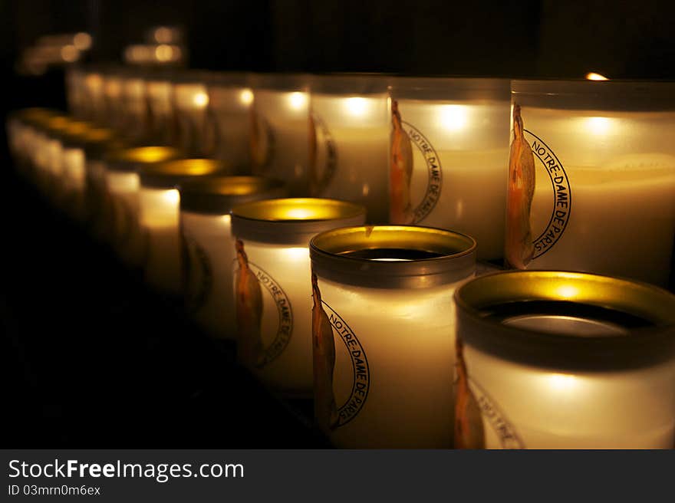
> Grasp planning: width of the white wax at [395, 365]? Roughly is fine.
Maybe 2 inches.
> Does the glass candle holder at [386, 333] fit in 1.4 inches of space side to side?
no
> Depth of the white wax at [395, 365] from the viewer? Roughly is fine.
Depth: 15 inches.
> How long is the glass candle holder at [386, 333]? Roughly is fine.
I'd guess 3 inches.
